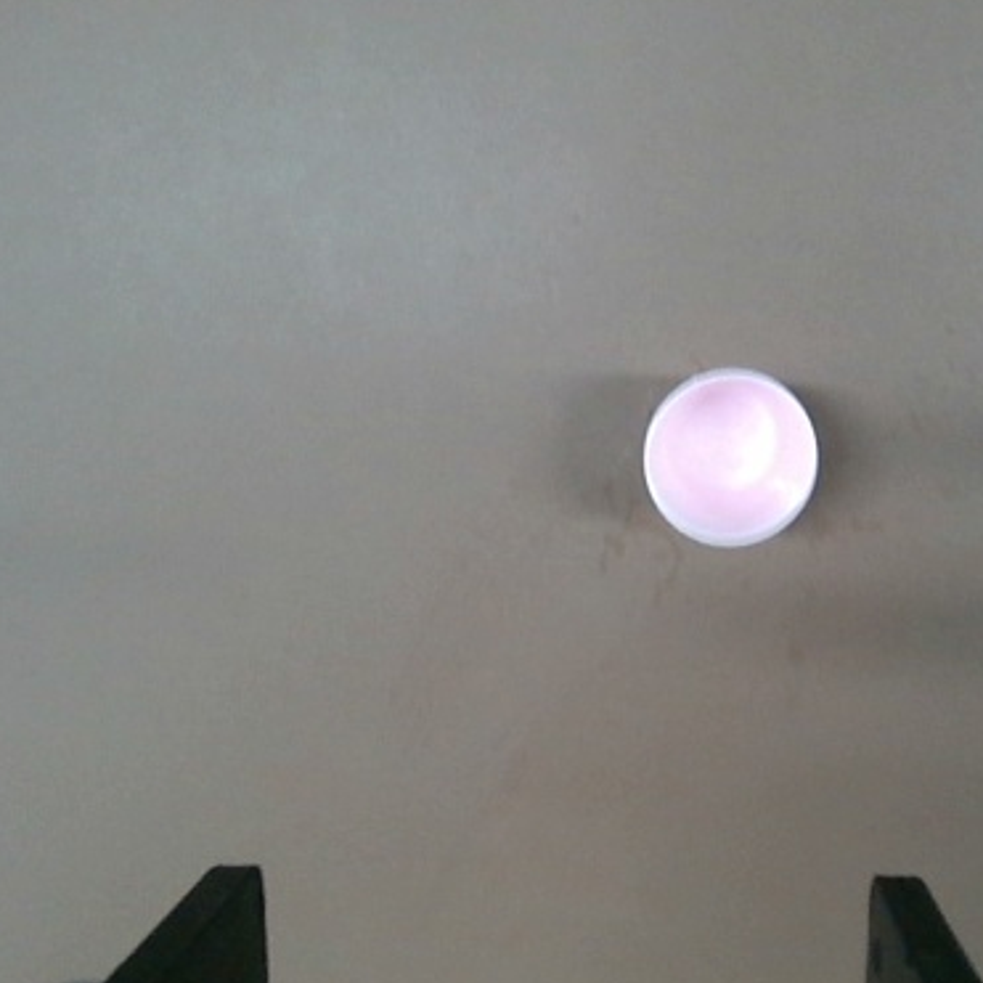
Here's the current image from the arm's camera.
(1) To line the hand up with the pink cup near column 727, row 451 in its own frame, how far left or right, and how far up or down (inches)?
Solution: right 2.2 in / up 3.0 in
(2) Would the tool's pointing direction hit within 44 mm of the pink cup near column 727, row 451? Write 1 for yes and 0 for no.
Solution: 0
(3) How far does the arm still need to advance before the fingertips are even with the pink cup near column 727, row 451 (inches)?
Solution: 14.1 in
